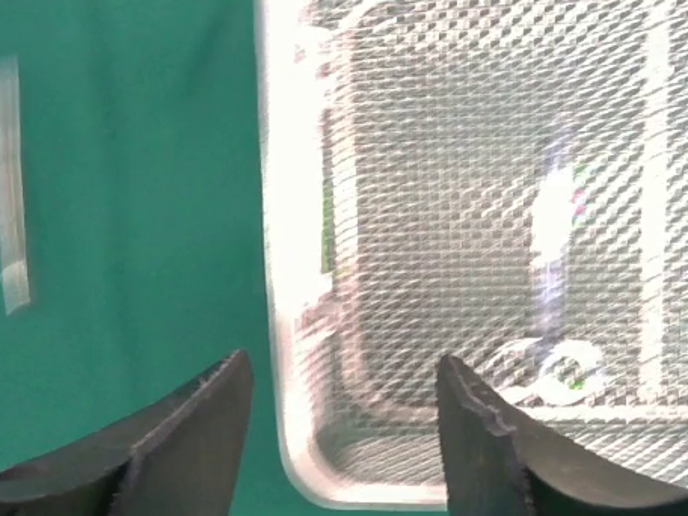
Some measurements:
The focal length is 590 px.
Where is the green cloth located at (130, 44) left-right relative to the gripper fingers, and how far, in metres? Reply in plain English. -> The off-center distance of the green cloth located at (130, 44) from the gripper centerline is 0.116m to the left.
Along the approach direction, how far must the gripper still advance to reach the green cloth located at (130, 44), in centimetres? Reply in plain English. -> Only counting the approach direction, the green cloth located at (130, 44) is forward of the fingertip plane by 20.9cm.
